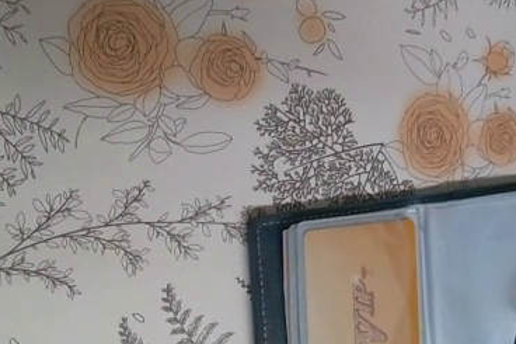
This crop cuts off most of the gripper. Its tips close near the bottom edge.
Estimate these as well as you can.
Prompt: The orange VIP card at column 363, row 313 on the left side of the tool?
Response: no

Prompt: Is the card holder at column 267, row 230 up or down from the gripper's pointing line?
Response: down

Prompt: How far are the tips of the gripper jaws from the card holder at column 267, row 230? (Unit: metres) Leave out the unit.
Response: 0.123

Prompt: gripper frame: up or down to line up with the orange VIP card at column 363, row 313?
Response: down

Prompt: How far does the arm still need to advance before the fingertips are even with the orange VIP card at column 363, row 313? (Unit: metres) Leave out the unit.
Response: 0.101

